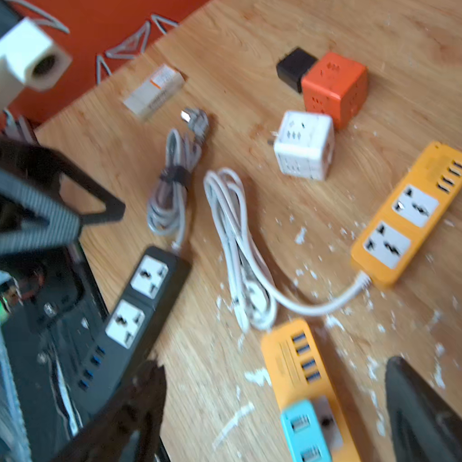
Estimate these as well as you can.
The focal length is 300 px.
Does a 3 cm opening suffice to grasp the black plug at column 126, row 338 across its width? No.
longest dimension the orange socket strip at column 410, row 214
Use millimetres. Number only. 163
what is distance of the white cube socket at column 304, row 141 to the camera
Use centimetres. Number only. 35
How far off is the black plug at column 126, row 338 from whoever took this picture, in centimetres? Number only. 32
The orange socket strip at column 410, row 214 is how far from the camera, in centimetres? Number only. 31
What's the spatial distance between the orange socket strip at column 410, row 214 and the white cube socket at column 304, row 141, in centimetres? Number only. 13
